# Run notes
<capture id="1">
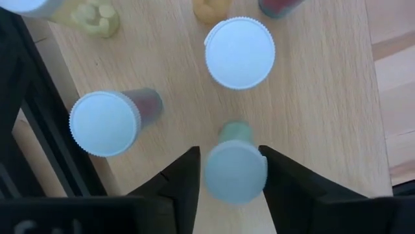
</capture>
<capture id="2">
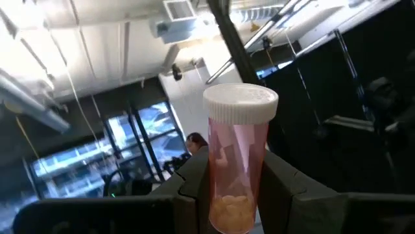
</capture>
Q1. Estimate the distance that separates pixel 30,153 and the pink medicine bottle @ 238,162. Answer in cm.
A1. 498.3

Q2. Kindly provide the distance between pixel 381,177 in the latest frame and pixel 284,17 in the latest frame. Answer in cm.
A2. 223.0

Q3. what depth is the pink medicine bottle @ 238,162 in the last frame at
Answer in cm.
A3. 7.8

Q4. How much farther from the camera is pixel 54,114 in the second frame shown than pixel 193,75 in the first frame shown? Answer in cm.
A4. 282.3

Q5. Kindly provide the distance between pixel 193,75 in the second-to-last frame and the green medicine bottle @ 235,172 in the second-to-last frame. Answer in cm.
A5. 7.5

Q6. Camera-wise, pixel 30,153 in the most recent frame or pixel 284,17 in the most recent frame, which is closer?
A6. pixel 284,17 in the most recent frame

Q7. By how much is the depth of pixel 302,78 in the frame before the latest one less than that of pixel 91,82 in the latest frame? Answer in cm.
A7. 394.0

